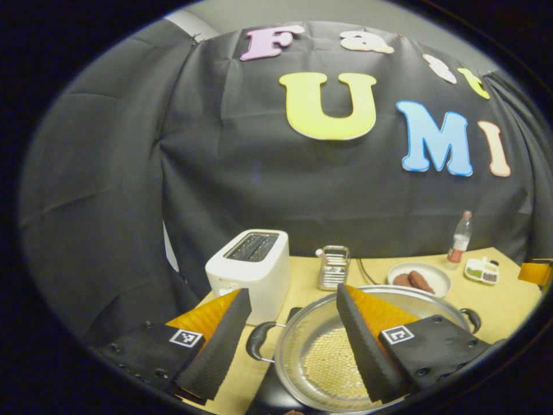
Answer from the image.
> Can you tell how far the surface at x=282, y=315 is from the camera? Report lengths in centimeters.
37.7 cm
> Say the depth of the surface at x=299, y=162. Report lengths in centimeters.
58.7 cm
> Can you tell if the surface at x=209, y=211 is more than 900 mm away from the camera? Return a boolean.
false
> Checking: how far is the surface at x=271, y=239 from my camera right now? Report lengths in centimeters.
45.8 cm
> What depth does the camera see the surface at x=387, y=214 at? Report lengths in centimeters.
57.8 cm
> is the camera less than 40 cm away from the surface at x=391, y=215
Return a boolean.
false
